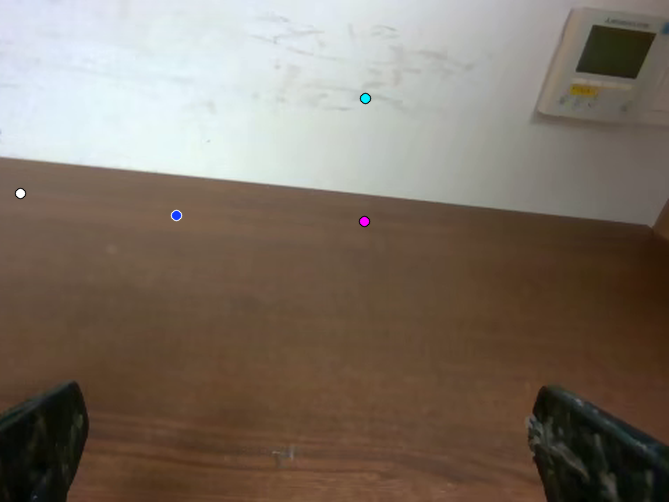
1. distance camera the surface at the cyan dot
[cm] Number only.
57.1
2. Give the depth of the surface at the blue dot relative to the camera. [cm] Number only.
50.4
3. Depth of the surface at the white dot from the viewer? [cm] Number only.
49.4
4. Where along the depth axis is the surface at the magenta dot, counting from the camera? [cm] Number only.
56.5
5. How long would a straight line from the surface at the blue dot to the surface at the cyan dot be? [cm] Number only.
27.4
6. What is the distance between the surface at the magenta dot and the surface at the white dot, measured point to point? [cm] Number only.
40.3
